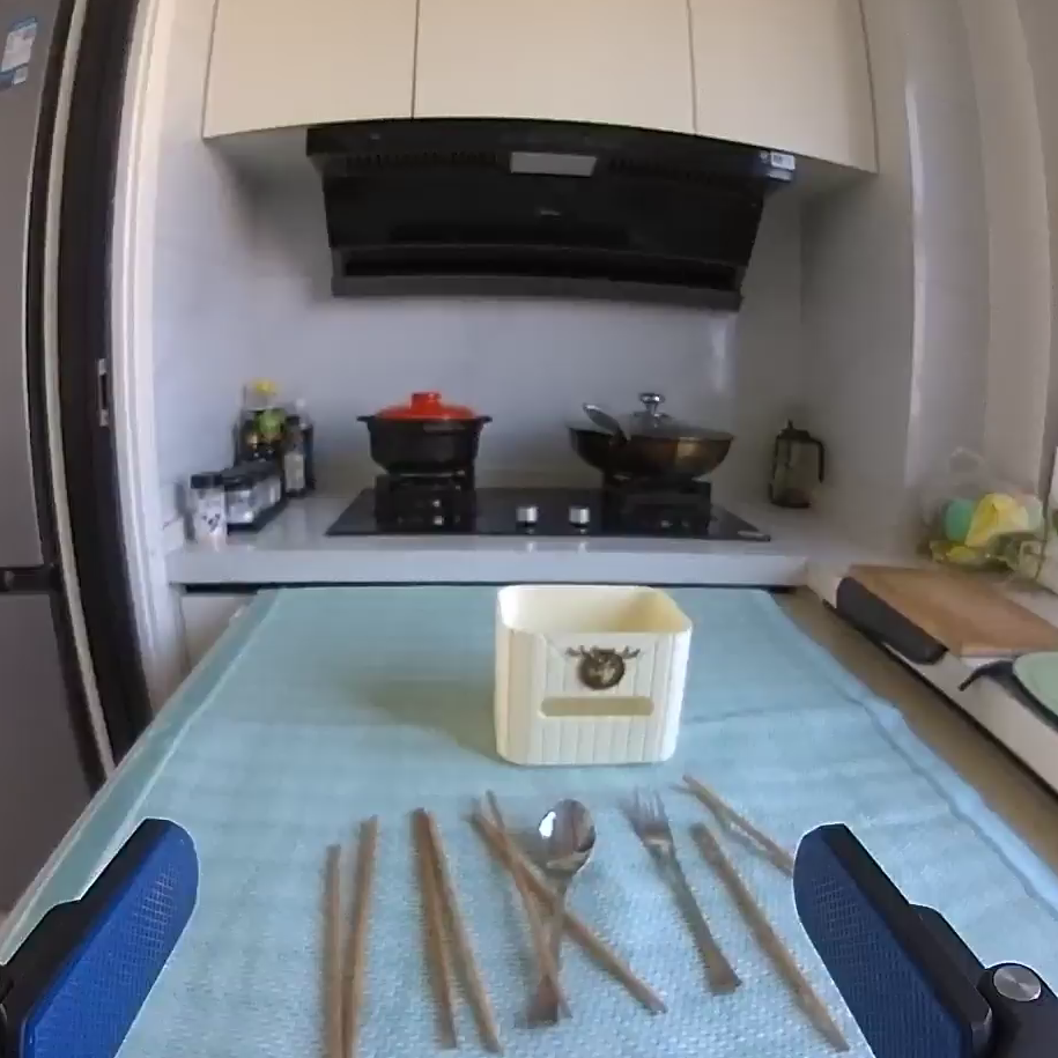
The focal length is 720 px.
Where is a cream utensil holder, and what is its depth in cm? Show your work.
Location: (590, 659)
Opposite edges: (495, 675), (685, 675)
Size in pixels = 685 − 495 = 190 px
Actual size ≈ 15.9 cm
Depth = focal length × actual size / size in pixels = 720 × 15.9 / 190 = 60.3 cm
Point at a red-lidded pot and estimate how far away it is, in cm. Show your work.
Location: (423, 435)
Opposite edges: (369, 433), (480, 433)
Size in pixels = 480 − 369 = 111 px
Actual size ≈ 20.1 cm
Depth = focal length × actual size / size in pixels = 720 × 20.1 / 111 = 130.4 cm
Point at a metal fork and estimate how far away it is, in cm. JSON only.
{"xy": [648, 816], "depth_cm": 53.8}
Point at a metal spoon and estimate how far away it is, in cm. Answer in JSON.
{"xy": [564, 831], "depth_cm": 49.1}
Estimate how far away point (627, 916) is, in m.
0.431
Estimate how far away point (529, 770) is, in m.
0.605
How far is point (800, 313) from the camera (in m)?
1.452
